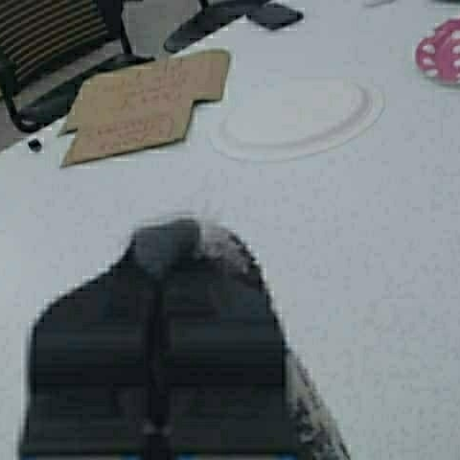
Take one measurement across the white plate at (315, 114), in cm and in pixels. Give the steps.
True size ≈ 20.4 cm
Endpoints: (212, 134), (382, 102)
Size in the image = sqrt((382 - 212)^2 + (134 - 102)^2) = 173 px
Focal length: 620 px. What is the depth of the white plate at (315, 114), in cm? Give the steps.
Distance = focal length * true size / size in the image = 620 * 20.4 / 173 = 73.1 cm
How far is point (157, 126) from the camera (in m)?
0.822
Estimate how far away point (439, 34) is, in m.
0.781
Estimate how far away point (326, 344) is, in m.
0.446
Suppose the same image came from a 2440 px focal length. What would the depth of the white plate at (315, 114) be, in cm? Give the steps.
Distance = focal length * true size / size in the image = 2440 * 20.4 / 173 = 287.7 cm
